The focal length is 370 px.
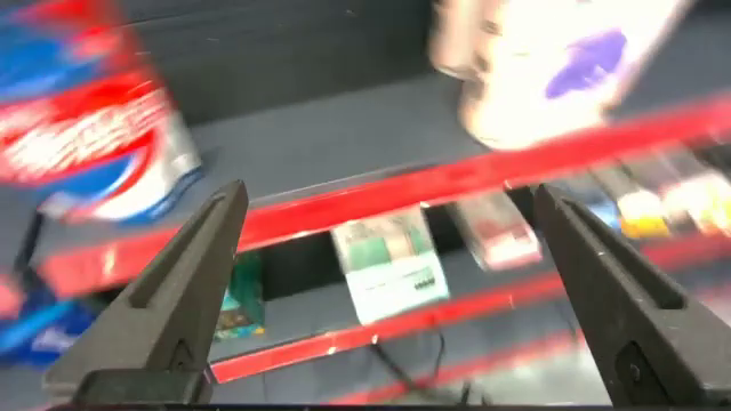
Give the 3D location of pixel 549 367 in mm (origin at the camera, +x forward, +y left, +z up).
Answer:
(1048, -522, -437)

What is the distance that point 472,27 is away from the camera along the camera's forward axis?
379 millimetres

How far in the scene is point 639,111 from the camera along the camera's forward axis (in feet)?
1.250

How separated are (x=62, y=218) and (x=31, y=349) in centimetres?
41.4

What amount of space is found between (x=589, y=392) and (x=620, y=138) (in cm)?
93.0

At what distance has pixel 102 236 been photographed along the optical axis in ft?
1.109

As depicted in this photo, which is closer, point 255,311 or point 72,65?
point 72,65

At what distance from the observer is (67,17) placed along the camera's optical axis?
8.84 inches

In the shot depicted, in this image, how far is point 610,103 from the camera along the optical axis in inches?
13.24

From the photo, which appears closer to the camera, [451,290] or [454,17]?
[454,17]

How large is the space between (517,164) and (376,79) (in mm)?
196

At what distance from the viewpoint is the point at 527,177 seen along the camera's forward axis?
381 mm

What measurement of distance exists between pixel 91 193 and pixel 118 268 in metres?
0.078

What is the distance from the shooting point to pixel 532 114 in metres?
0.322

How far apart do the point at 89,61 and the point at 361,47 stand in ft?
1.068

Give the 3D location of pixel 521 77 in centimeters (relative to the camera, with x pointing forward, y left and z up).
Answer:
(29.1, -12.2, 10.6)

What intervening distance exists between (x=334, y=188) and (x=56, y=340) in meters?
0.585

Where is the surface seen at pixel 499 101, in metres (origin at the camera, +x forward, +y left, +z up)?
(0.318, -0.115, 0.095)

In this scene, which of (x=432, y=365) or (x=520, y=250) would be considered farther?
(x=432, y=365)

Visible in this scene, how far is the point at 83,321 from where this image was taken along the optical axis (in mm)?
600

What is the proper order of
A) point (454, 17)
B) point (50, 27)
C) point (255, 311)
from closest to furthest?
1. point (50, 27)
2. point (454, 17)
3. point (255, 311)

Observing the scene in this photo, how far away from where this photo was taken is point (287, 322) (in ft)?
2.195

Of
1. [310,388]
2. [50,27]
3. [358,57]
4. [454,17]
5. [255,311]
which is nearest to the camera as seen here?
[50,27]
